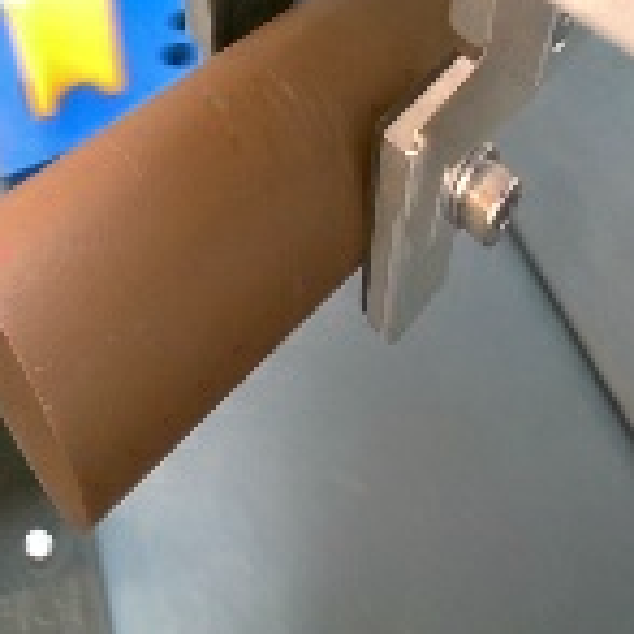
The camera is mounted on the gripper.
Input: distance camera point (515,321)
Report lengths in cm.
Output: About 36 centimeters
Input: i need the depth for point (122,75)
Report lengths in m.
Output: About 0.37 meters
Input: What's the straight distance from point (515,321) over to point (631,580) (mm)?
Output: About 113 millimeters
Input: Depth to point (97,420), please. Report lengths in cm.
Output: About 9 centimeters
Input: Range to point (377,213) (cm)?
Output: About 11 centimeters
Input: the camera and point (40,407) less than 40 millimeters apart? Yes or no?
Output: No
